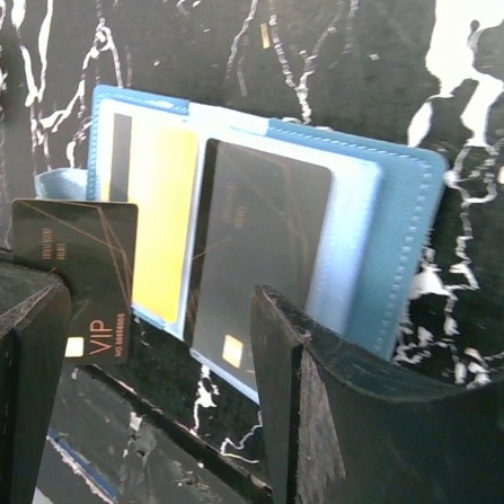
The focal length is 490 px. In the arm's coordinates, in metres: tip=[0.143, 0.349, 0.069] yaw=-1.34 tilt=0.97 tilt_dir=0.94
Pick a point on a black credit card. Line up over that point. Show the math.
Black credit card: at (263, 211)
Going straight down, the gripper lands at: (242, 267)
Gap right in the image: about 0.009 m
Gap up in the image: about 0.022 m
Image right, in the arm's axes = (cos(yaw), sin(yaw)) = (cos(-1.34), sin(-1.34)) = (0.229, -0.973)
Image up, in the arm's axes = (-sin(yaw), cos(yaw)) = (0.973, 0.229)
Move = gap right * image right + gap up * image up = 0.009 * (0.229, -0.973) + 0.022 * (0.973, 0.229) = (0.023, -0.004) m
New position = tip + move = (0.143, 0.349) + (0.023, -0.004) = (0.166, 0.345) m
Length of the move = sqrt(0.023^2 + (-0.004)^2) = 0.023 m
Lined up already (within 0.02 m)? 0.023 >= 0.02, so no
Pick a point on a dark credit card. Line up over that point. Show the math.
Dark credit card: at (73, 236)
Going straight down, the gripper lands at: (242, 267)
Gap right in the image: about -0.073 m
Gap up in the image: about 0.006 m
Image right, in the arm's axes = (cos(yaw), sin(yaw)) = (cos(-1.34), sin(-1.34)) = (0.229, -0.973)
Image up, in the arm's axes = (-sin(yaw), cos(yaw)) = (0.973, 0.229)
Move = gap right * image right + gap up * image up = -0.073 * (0.229, -0.973) + 0.006 * (0.973, 0.229) = (-0.011, 0.072) m
New position = tip + move = (0.143, 0.349) + (-0.011, 0.072) = (0.132, 0.421) m
Length of the move = sqrt((-0.011)^2 + 0.072^2) = 0.073 m
Lined up already (within 0.02 m)? 0.073 >= 0.02, so no
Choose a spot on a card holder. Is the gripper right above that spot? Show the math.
Card holder: at (316, 199)
Going straight down, the gripper lands at: (242, 267)
Gap right in the image: about 0.029 m
Gap up in the image: about 0.028 m
Image right, in the arm's axes = (cos(yaw), sin(yaw)) = (cos(-1.34), sin(-1.34)) = (0.229, -0.973)
Image up, in the arm's axes = (-sin(yaw), cos(yaw)) = (0.973, 0.229)
Move = gap right * image right + gap up * image up = 0.029 * (0.229, -0.973) + 0.028 * (0.973, 0.229) = (0.034, -0.022) m
New position = tip + move = (0.143, 0.349) + (0.034, -0.022) = (0.177, 0.327) m
Length of the move = sqrt(0.034^2 + (-0.022)^2) = 0.040 m
Lined up (within 0.02 m)? 0.040 >= 0.02, so no
